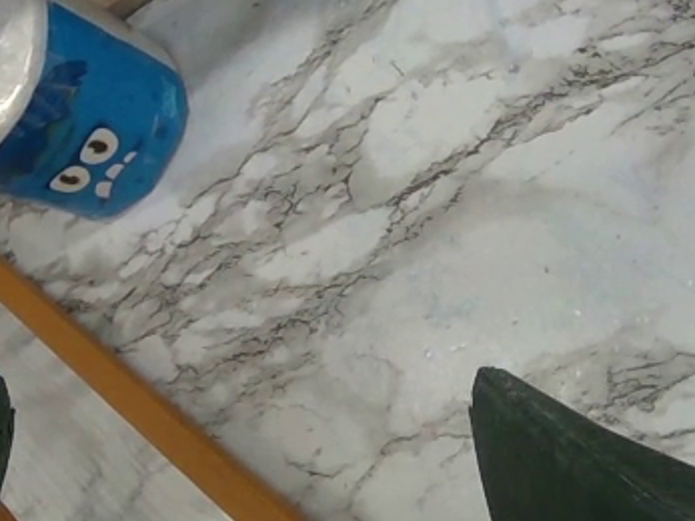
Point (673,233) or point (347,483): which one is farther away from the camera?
point (347,483)
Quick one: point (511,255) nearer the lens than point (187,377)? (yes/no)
yes
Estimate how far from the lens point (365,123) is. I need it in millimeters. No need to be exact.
~374 mm
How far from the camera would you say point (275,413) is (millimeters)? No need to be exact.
~369 mm
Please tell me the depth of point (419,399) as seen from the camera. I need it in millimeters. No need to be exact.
~334 mm
